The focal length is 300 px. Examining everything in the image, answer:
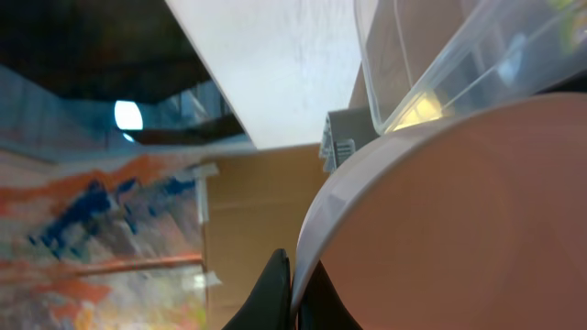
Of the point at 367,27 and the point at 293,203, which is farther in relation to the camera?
the point at 293,203

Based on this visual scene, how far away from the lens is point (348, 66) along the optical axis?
0.700m

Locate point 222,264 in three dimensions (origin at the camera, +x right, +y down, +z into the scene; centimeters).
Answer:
(-27.4, 40.4, 118.9)

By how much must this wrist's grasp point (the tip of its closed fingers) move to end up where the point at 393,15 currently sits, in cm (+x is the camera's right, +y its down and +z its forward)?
(14.7, -24.8, 32.9)

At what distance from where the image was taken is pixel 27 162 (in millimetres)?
1329

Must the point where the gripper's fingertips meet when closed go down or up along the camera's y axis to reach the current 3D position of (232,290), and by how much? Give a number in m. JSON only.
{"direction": "down", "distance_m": 0.462}

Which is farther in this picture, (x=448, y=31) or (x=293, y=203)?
(x=293, y=203)

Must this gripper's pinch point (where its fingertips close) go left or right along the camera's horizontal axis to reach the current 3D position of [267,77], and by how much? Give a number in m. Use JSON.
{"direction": "left", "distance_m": 0.056}

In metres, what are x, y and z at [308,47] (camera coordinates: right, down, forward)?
(0.037, -0.241, 0.615)

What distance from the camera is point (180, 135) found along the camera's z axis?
130.5 cm

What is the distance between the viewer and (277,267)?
0.080 metres

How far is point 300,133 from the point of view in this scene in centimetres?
111.3

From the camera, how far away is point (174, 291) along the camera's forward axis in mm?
1184

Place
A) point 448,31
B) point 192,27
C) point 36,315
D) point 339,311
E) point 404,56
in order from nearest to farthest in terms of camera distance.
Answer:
point 339,311
point 448,31
point 404,56
point 192,27
point 36,315

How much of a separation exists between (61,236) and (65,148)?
0.394 m

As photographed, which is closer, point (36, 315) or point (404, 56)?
point (404, 56)

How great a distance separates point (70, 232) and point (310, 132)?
110.7 centimetres

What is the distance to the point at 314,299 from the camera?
0.212ft

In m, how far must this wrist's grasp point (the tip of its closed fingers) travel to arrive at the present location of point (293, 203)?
1.126

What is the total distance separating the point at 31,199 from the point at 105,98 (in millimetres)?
548

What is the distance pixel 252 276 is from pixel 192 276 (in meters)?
0.248

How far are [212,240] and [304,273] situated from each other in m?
1.218

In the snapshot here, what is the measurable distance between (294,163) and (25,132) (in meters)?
1.249

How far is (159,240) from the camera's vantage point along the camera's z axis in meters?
1.230

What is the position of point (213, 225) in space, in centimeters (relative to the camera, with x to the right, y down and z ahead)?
(-31.9, 25.3, 122.4)

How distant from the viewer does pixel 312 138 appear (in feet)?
3.893

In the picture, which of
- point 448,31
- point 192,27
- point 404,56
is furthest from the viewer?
point 192,27
